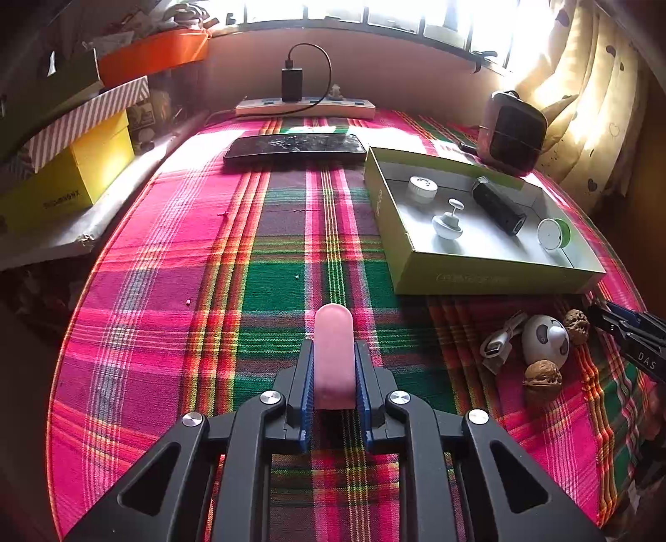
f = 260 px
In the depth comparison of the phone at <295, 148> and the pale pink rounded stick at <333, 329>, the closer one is the pale pink rounded stick.
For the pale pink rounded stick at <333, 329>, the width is 17 mm.
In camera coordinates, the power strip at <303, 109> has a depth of 377 mm.
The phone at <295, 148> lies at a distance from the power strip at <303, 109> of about 199 mm.
